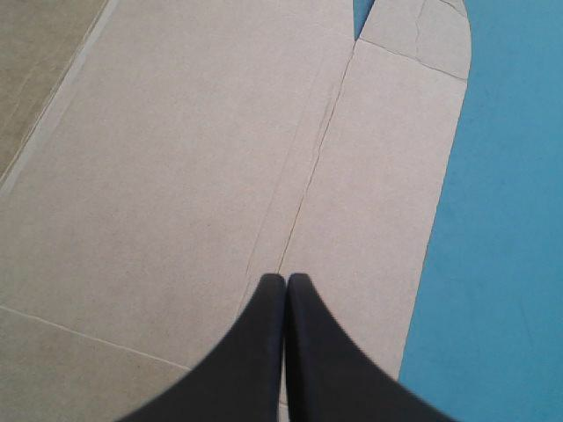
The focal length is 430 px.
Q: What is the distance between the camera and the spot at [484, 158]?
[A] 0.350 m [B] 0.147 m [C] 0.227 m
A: A
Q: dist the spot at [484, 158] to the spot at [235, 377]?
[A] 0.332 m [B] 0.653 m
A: A
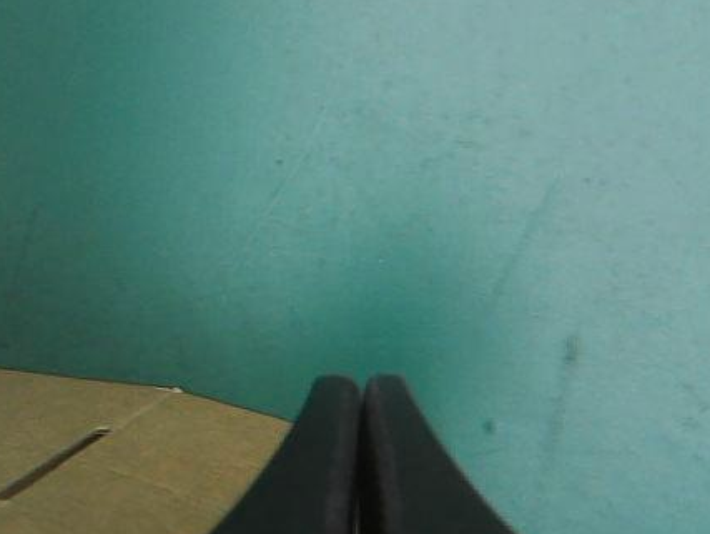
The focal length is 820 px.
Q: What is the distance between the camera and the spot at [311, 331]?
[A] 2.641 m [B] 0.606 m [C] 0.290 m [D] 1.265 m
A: C
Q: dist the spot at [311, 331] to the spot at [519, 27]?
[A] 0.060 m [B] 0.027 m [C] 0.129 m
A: C
